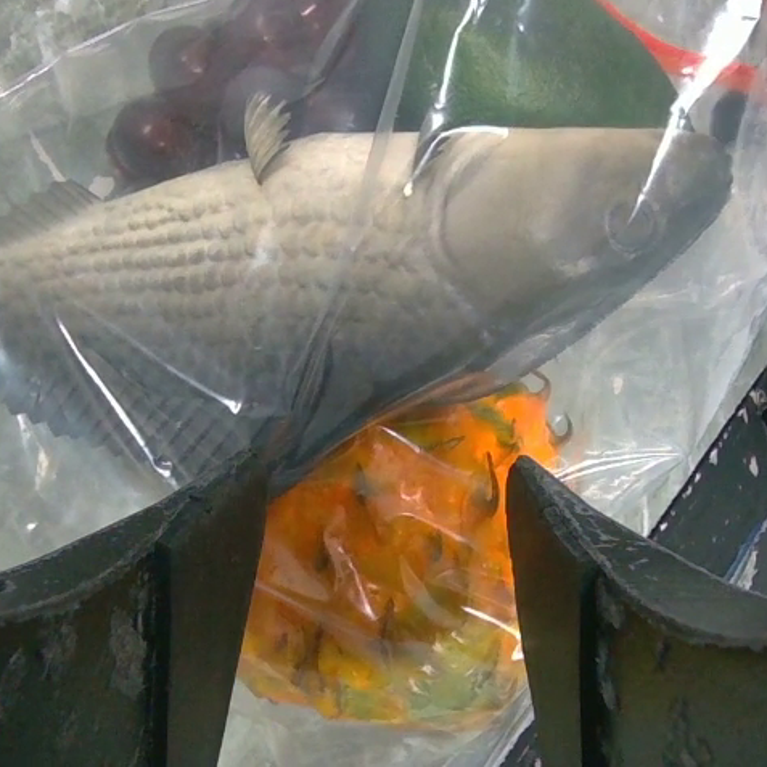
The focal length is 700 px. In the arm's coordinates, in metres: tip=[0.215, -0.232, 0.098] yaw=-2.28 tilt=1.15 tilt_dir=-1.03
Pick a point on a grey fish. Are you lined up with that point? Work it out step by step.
Grey fish: pixel (315, 288)
Where the gripper would land if it went straight down: (383, 466)
Gap right in the picture ≈ -0.022 m
Gap up in the picture ≈ 0.034 m
Picture right, in the arm's axes = (cos(yaw), sin(yaw)) = (cos(-2.28), sin(-2.28)) = (-0.651, -0.759)
Picture up, in the arm's axes = (-sin(yaw), cos(yaw)) = (0.759, -0.651)
Move = gap right · picture right + gap up · picture up = -0.022 · (-0.651, -0.759) + 0.034 · (0.759, -0.651) = (0.040, -0.005) m
Target = tip + move = (0.215, -0.232) + (0.040, -0.005) = (0.255, -0.237) m
Length of the move = √(0.040² + (-0.005)²) = 0.040 m
Lined up (within 0.02 m)? 0.040 ≥ 0.02, so no
